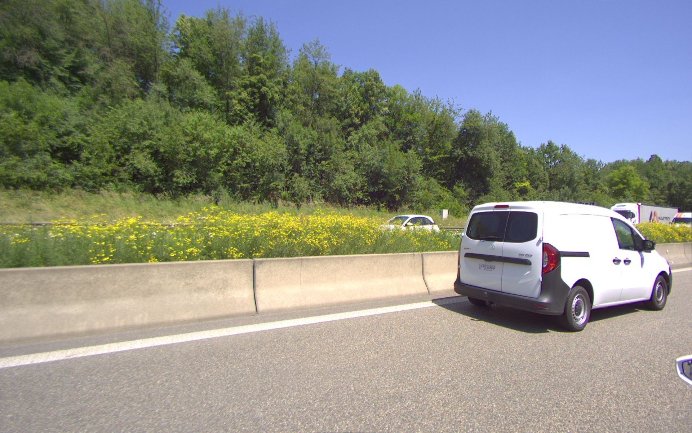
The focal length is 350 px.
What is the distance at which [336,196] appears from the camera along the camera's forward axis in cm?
3704

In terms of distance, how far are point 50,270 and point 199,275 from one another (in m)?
1.69

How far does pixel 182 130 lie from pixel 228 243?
27.2 metres

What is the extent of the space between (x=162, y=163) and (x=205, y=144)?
3742mm

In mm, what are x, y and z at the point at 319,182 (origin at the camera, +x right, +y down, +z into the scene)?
(-3146, -3711, 37881)

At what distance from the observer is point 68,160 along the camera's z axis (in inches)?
1093

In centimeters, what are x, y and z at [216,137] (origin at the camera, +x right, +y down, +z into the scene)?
(-1110, -657, 2985)

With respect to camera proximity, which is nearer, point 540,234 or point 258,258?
point 540,234

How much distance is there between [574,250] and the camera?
5.02 m

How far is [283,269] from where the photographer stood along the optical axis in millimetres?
5827

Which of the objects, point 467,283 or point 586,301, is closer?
point 467,283

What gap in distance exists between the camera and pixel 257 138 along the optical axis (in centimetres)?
3168

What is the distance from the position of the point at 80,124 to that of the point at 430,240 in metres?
32.2

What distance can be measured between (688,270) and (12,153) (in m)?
34.2

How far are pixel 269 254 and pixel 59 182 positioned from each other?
2749cm

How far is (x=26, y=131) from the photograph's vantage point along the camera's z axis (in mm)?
23927

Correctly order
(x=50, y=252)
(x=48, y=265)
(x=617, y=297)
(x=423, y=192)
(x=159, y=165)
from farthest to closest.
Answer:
(x=423, y=192) > (x=159, y=165) > (x=617, y=297) > (x=50, y=252) > (x=48, y=265)

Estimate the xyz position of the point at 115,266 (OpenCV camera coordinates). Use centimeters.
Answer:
(-308, 60, 468)

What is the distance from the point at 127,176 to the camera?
29.7 m

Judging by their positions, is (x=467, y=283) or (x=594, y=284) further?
(x=594, y=284)

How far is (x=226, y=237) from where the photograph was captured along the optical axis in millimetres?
6119

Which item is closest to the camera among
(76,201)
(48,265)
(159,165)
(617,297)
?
(48,265)

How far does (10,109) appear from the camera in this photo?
2366 cm
